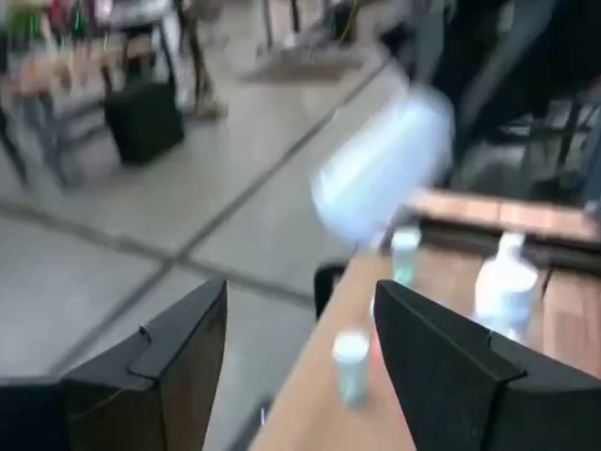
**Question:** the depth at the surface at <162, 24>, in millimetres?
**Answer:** approximately 3825 millimetres

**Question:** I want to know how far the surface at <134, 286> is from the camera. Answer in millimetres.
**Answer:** approximately 2023 millimetres

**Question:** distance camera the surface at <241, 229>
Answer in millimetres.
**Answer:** approximately 2372 millimetres

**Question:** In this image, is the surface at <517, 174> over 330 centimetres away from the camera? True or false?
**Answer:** false

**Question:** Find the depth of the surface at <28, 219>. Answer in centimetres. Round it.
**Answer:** approximately 271 centimetres

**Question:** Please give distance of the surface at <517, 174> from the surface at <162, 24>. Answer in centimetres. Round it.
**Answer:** approximately 337 centimetres

